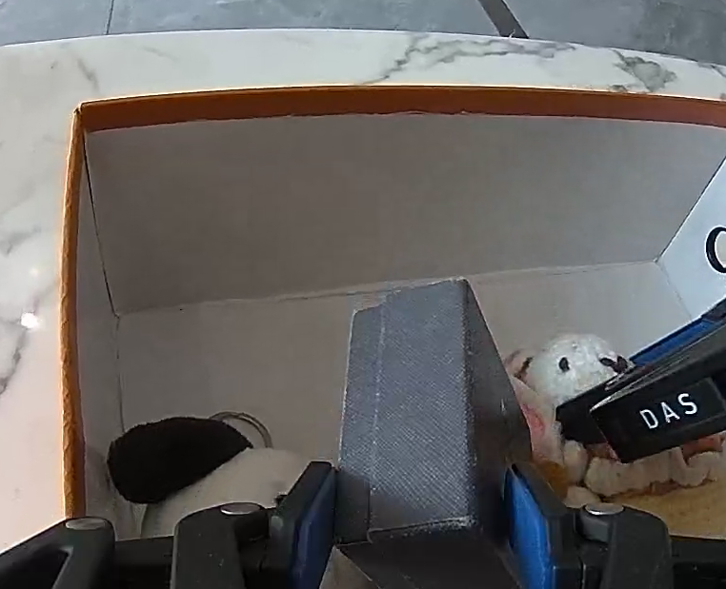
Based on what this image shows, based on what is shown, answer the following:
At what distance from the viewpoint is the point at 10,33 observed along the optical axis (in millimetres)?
1112

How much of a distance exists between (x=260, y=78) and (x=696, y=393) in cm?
34.3

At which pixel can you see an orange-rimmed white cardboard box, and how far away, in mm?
(405, 107), 250 mm

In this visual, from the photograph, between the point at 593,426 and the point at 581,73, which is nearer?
the point at 593,426

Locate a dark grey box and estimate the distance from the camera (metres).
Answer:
[433,423], 0.136 metres

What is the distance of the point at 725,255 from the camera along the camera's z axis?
0.33m

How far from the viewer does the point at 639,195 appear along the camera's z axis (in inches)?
12.68

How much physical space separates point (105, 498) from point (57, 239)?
184 mm

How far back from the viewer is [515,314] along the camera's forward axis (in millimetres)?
339

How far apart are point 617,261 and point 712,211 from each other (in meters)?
0.06

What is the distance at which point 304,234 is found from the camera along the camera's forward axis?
294 millimetres

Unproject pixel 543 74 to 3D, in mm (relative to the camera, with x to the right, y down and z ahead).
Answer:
(129, -161, 489)

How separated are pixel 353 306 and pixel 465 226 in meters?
0.06

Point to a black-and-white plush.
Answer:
(197,464)

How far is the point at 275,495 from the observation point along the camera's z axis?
19.4 cm

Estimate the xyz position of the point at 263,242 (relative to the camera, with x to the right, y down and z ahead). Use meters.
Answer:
(-0.041, -0.022, 0.291)

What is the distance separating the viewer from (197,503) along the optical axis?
0.19m

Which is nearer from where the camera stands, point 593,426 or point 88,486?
point 88,486

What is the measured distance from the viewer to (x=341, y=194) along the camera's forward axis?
11.00 inches
